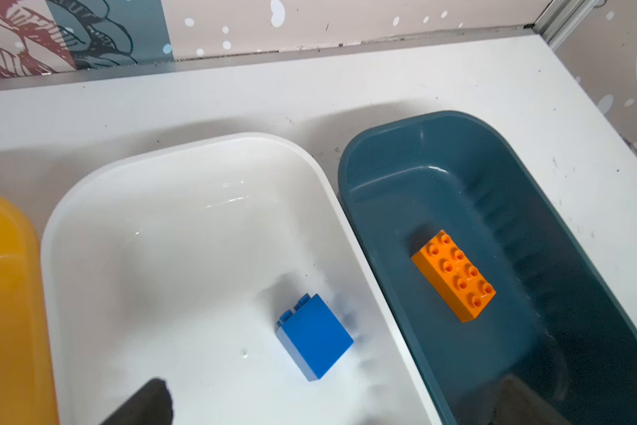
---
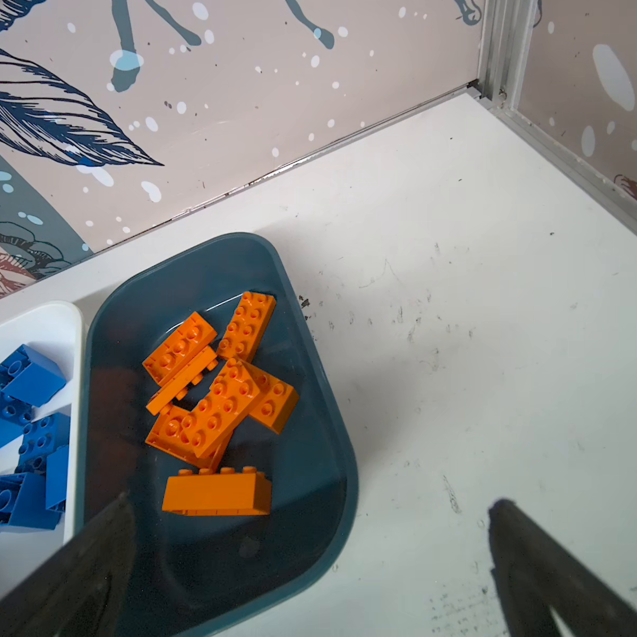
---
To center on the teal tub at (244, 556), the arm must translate left.
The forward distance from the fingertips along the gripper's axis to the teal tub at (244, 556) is 80 millimeters.
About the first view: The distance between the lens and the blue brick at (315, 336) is 215 millimeters.
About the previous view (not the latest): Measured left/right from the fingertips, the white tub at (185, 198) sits 104 millimeters left.
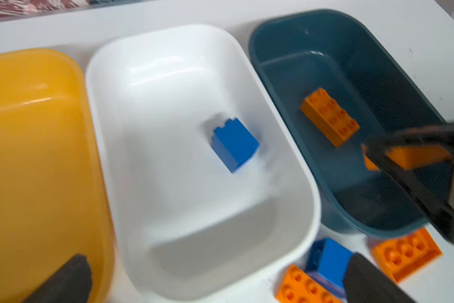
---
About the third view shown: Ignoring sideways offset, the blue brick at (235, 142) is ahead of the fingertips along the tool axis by 168 millimeters.
